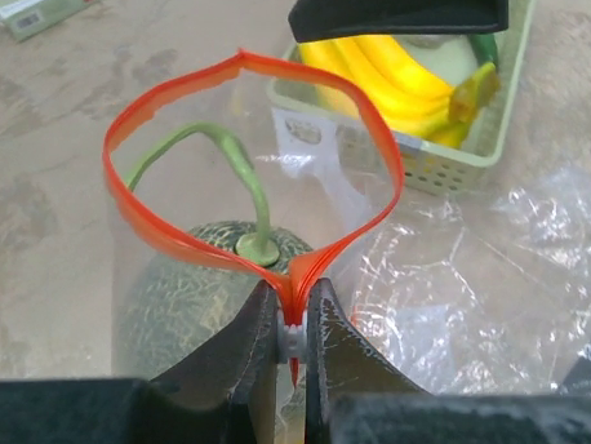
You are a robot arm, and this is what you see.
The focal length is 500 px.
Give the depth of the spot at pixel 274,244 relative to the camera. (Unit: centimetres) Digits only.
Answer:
23.3
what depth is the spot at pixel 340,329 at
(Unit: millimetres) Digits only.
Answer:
103
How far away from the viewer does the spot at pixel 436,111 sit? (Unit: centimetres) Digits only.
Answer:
42.3
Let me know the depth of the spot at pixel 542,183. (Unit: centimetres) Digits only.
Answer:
48.3
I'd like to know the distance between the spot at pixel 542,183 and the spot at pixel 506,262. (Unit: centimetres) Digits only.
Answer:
9.8
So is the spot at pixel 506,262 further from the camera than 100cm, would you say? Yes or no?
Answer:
no
